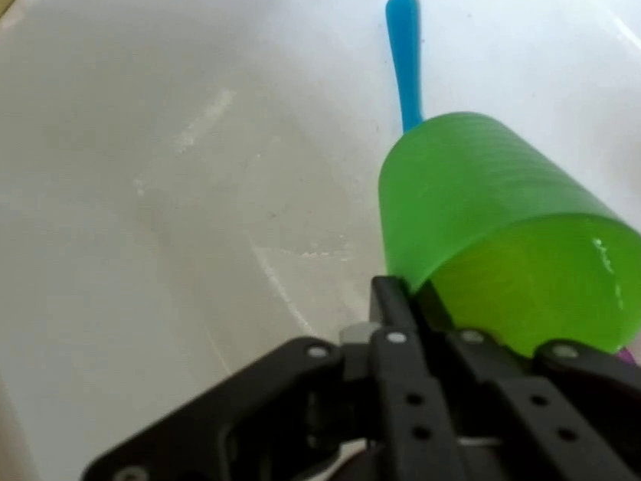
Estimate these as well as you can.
- nearer the camera? the point at x=374, y=224 or the point at x=500, y=335
A. the point at x=374, y=224
B. the point at x=500, y=335
- B
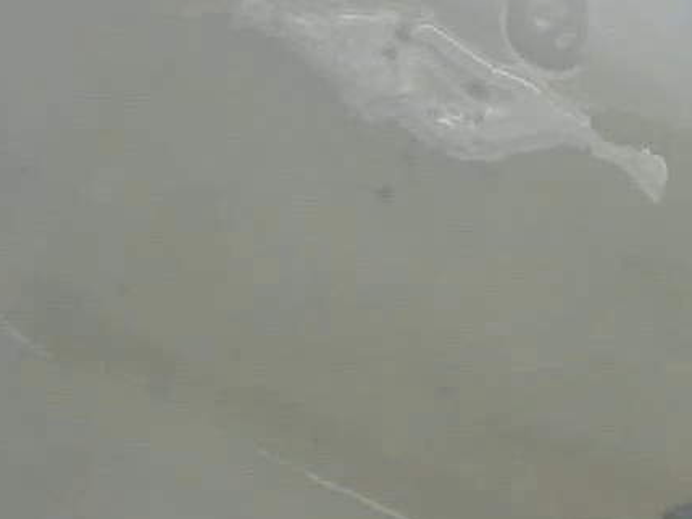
- nearer the camera? the point at x=402, y=231 or the point at x=76, y=305
A. the point at x=402, y=231
B. the point at x=76, y=305
- A
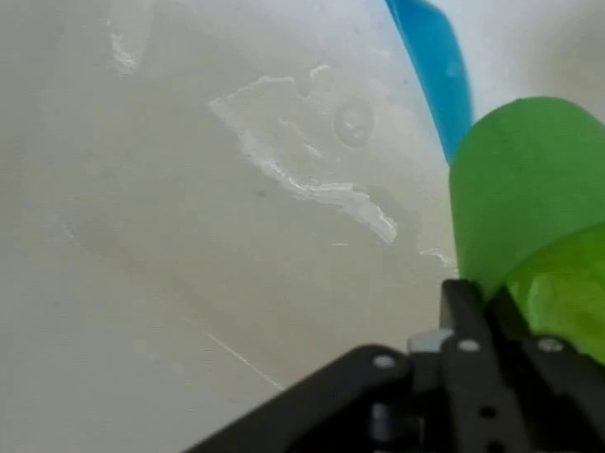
- nearer the camera? the point at x=331, y=117 or the point at x=55, y=293
A. the point at x=55, y=293
B. the point at x=331, y=117
- B
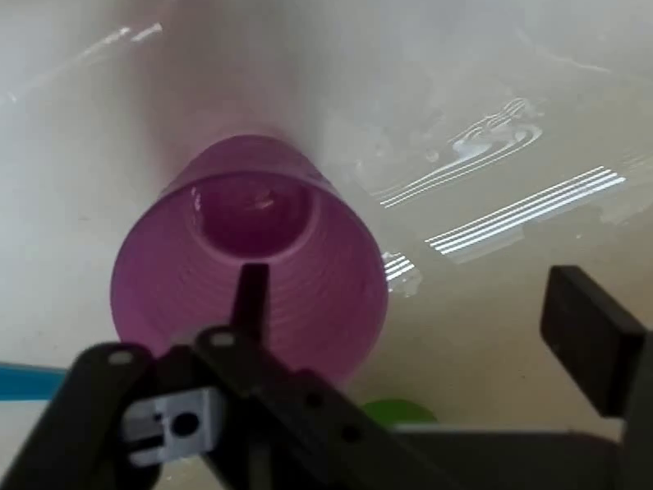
- nearer the camera? the point at x=209, y=339 or the point at x=121, y=23
A. the point at x=121, y=23
B. the point at x=209, y=339
- B
